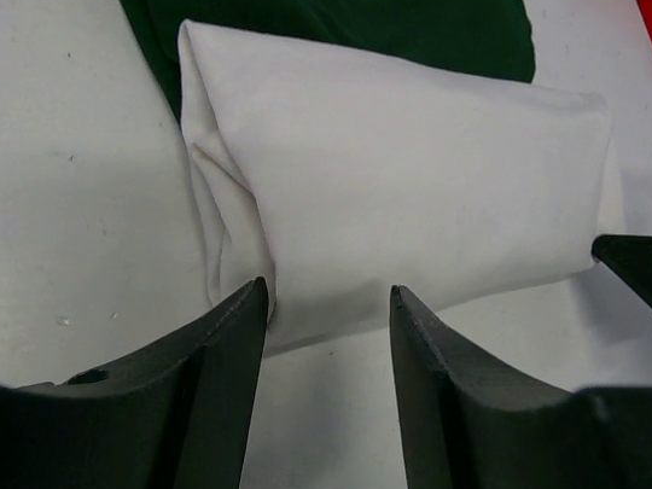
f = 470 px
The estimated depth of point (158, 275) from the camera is 16.7 cm.
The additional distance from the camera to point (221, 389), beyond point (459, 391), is 3.2 cm.
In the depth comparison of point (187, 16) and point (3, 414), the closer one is point (3, 414).
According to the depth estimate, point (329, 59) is 18.3 cm from the camera.
